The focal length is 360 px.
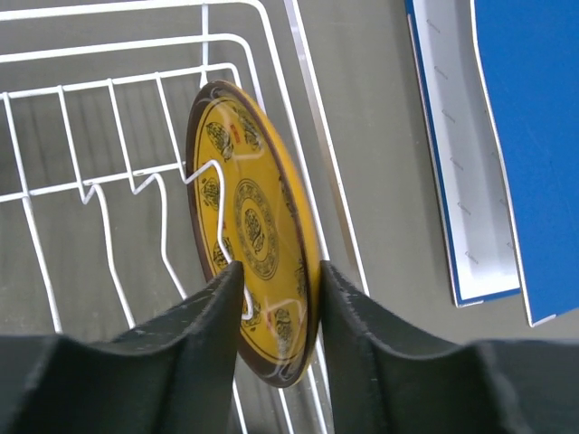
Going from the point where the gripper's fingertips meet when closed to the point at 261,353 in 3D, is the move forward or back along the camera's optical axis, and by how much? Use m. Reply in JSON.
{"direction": "forward", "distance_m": 0.033}

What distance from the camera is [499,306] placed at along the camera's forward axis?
30.4cm

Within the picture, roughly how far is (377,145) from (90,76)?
0.712 feet

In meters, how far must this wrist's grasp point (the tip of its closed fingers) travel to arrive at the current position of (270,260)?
0.024

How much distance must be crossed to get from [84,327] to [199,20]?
9.10 inches

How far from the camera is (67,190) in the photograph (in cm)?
23.2

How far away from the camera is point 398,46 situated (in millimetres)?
299

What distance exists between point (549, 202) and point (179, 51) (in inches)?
11.03

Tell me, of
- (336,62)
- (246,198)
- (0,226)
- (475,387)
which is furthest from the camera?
(336,62)

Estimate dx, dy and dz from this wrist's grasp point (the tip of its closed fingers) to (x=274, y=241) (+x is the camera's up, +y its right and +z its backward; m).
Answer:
(0.010, -0.003, -0.017)

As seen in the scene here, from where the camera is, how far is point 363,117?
0.942 feet

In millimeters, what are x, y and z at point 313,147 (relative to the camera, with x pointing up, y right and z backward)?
(56, 19, -276)

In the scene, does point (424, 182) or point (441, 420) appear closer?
point (441, 420)

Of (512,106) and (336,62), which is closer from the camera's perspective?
(512,106)

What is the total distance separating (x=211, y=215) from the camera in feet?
0.736

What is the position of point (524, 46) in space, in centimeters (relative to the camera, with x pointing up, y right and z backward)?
(12.0, 16.2, -24.2)

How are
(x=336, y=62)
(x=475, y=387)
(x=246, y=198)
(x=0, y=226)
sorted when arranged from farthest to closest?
(x=336, y=62)
(x=0, y=226)
(x=246, y=198)
(x=475, y=387)

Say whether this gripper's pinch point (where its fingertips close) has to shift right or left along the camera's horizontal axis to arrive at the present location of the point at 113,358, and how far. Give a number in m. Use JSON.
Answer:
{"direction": "left", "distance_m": 0.017}

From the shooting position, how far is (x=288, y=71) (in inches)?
10.83

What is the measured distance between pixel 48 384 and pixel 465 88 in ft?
1.152

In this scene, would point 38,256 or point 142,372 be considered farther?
point 38,256

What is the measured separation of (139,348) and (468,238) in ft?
0.965

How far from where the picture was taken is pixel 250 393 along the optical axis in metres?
0.253

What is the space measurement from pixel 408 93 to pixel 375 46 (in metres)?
0.048

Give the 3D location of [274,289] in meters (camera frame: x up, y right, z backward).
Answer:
(-0.034, -0.007, -0.174)

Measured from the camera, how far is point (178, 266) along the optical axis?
246 mm

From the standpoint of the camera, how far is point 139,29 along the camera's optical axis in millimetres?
251
